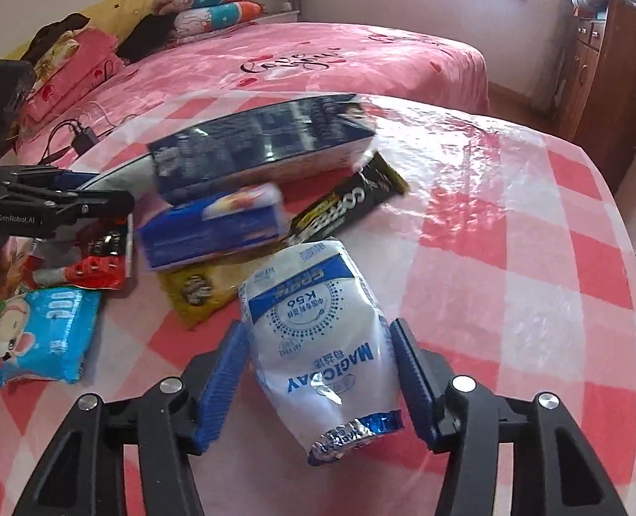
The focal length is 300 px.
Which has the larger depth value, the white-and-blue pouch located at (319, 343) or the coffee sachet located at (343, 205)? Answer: The coffee sachet is further.
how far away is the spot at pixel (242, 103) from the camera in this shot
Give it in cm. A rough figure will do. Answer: 32cm or so.
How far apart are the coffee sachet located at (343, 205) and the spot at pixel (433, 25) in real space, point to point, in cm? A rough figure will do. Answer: Straight line: 245cm.
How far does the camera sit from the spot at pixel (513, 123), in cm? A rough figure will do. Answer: Approximately 25cm.
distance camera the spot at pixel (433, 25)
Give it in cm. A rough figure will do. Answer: 166cm or so.
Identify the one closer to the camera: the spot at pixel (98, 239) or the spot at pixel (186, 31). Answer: Pretty sure it's the spot at pixel (98, 239).
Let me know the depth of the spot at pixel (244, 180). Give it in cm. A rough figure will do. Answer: About 16cm.
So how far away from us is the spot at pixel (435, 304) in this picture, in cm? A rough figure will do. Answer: Roughly 14cm.
